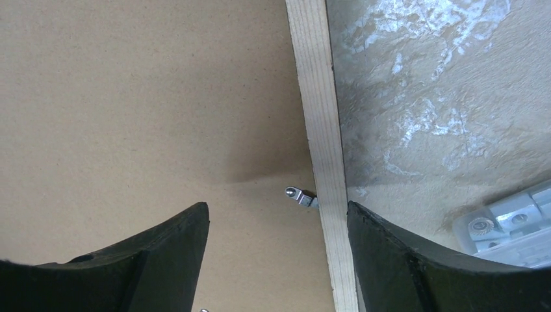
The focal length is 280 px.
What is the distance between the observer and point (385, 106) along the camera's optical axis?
0.457 feet

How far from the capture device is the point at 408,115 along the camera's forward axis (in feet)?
0.457

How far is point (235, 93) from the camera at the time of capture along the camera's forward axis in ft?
0.488

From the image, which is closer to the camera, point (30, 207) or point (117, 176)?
point (117, 176)

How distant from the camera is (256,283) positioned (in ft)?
0.706

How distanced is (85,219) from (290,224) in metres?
0.161

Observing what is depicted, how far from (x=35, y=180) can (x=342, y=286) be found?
9.26 inches

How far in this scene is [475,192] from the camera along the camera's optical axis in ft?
0.503

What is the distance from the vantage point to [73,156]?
189 millimetres

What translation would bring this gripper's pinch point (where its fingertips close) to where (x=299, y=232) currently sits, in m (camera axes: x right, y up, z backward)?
(0.014, -0.021, -0.037)

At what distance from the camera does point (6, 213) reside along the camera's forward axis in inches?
9.14

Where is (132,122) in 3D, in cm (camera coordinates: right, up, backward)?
(-8.9, 2.2, -16.8)

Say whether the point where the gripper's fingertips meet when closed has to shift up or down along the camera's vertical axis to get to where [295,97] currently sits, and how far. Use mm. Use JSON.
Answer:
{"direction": "up", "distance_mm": 58}

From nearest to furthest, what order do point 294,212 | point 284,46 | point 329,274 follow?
1. point 284,46
2. point 294,212
3. point 329,274

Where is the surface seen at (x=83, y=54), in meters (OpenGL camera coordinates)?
(-0.108, 0.058, -0.153)

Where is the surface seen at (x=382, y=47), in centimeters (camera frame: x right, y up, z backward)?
(4.6, 5.1, -12.7)

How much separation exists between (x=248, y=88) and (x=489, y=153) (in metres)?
0.128

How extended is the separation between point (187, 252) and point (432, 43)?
0.136 m

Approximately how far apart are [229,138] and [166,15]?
0.069 metres

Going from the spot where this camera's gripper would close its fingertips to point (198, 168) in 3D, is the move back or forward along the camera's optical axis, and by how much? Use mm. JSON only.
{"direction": "forward", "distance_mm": 27}

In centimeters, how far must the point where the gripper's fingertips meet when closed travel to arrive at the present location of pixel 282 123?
4.6

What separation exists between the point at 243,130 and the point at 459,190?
0.405 ft

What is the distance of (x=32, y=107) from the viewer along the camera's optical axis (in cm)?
17.6

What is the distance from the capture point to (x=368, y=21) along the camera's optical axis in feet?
0.402

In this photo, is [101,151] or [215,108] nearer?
[215,108]

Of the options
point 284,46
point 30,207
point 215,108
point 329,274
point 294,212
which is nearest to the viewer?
point 284,46
